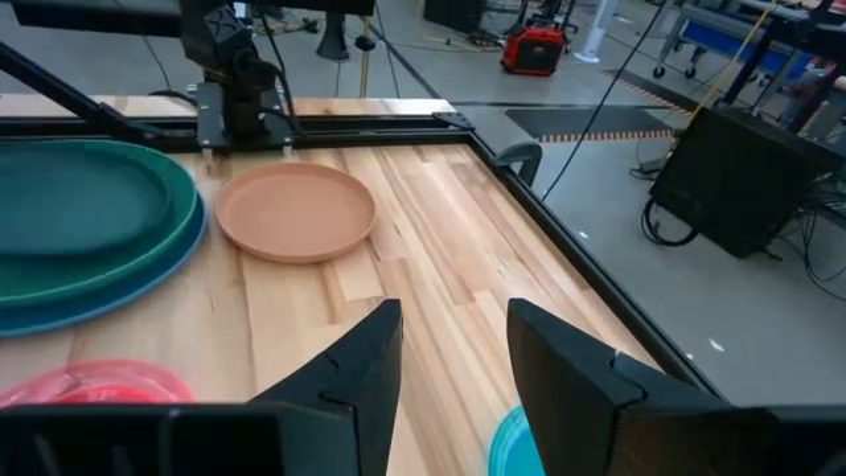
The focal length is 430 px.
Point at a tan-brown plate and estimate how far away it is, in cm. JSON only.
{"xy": [298, 210], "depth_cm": 53.4}
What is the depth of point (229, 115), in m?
0.591
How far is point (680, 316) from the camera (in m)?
1.717
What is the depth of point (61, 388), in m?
0.322
